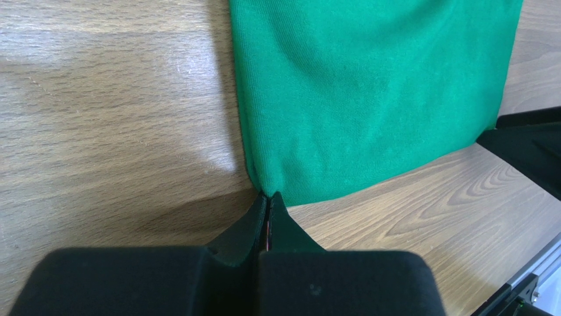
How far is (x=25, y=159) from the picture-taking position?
97mm

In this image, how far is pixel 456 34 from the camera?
212 millimetres

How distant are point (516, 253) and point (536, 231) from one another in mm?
74

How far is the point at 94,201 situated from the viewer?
0.11 m

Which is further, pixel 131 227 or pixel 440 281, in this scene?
pixel 440 281

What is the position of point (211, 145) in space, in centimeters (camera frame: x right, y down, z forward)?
(-3.3, -0.8, 13.2)

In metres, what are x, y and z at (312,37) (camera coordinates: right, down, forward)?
(0.015, -0.060, 0.137)

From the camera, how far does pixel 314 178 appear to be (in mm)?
157

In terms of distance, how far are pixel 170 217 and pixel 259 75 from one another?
0.08 metres

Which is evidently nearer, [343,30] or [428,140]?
[343,30]

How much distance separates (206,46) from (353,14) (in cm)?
8.3

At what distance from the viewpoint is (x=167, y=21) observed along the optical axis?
0.11m

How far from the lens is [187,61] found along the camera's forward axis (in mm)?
119

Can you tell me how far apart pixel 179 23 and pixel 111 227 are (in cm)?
8.8

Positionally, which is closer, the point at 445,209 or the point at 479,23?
the point at 479,23

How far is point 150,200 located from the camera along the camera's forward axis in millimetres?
122

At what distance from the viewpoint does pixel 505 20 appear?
243mm

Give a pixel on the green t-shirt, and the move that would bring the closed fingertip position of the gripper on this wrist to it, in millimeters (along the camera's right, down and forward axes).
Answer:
(369, 85), offset (56, -63, 14)
